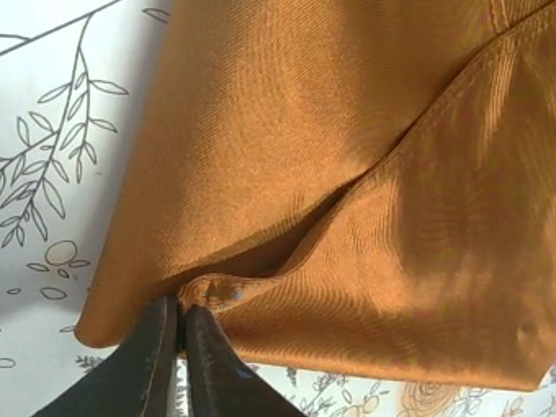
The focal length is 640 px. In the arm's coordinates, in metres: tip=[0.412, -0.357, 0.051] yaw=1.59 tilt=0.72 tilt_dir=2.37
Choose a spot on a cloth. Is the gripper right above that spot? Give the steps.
Cloth: pixel (437, 49)
Where the gripper would land: (180, 317)
Error right in the picture ≈ 0.095 m
Error up in the picture ≈ 0.053 m
Picture right, in the arm's axes = (cos(yaw), sin(yaw)) = (cos(1.59), sin(1.59)) = (-0.019, 1.000)
Picture up, in the arm's axes = (-sin(yaw), cos(yaw)) = (-1.000, -0.019)
Move = error right · picture right + error up · picture up = 0.095 · (-0.019, 1.000) + 0.053 · (-1.000, -0.019) = (-0.055, 0.094) m
New position = tip + move = (0.412, -0.357) + (-0.055, 0.094) = (0.357, -0.263) m
Length of the move = √((-0.055)² + 0.094²) = 0.109 m
Lined up (within 0.02 m)? 0.109 ≥ 0.02, so no
